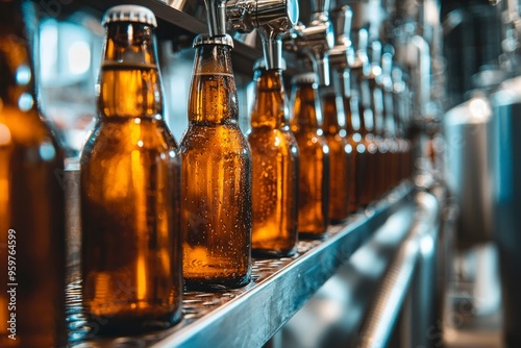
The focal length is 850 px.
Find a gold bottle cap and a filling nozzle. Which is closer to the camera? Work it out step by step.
Gold bottle cap: at (129, 15), depth: about 53.2 cm
Filling nozzle: at (342, 49), depth: about 110.5 cm
Depths: 53.2 < 110.5
Answer: gold bottle cap
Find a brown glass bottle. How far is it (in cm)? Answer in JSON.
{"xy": [130, 190], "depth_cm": 54.9}
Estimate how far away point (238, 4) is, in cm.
76.2
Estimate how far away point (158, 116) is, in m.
0.57
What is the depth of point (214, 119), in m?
0.68
